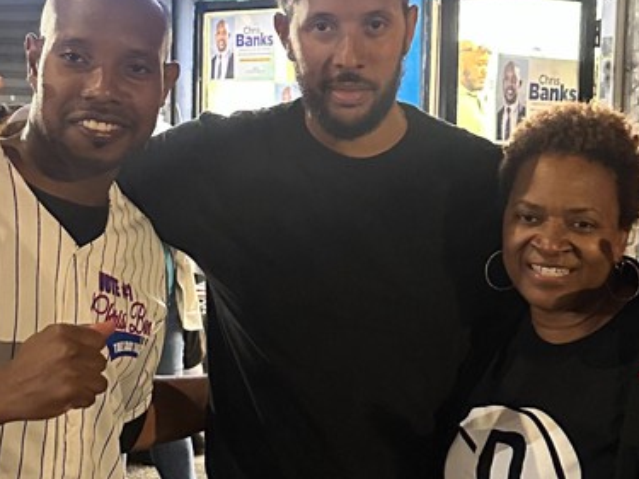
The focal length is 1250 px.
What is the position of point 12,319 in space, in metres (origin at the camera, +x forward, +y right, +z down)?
(2.19, -0.53, 0.14)

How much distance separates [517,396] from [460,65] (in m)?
4.48

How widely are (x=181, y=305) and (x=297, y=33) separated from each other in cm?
312

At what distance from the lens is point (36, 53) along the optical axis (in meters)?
2.43

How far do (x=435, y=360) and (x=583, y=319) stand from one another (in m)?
0.32

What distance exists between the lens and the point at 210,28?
8716mm

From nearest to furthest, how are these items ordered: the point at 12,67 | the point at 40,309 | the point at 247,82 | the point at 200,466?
the point at 40,309
the point at 200,466
the point at 247,82
the point at 12,67

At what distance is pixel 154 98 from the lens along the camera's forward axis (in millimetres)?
2439

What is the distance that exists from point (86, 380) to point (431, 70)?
548cm

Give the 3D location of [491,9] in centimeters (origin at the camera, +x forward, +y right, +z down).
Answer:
(670, 93, -124)

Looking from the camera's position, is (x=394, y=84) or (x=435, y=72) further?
(x=435, y=72)

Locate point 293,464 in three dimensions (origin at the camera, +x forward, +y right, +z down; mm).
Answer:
(2545, -51, 455)

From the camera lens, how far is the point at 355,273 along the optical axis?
2523mm

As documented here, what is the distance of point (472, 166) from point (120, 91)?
2.50 ft

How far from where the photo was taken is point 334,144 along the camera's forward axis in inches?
103

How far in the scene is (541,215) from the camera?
7.70 feet

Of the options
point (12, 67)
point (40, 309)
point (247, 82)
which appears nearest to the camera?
point (40, 309)

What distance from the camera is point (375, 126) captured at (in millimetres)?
2606

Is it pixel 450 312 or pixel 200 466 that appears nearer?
pixel 450 312

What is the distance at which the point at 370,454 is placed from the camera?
8.21 feet

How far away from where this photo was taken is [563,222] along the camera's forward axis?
233cm

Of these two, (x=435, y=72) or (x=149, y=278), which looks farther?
(x=435, y=72)

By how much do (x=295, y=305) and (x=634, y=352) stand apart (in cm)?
68
